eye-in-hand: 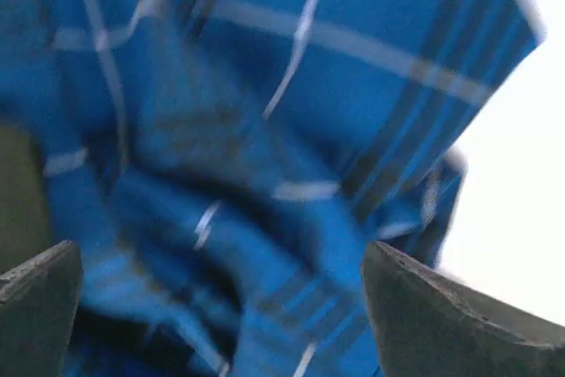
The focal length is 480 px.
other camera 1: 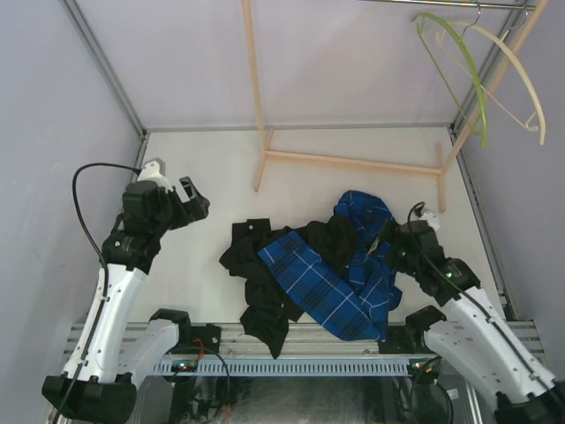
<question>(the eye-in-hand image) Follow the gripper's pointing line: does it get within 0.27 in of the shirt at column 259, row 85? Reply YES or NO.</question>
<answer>NO</answer>
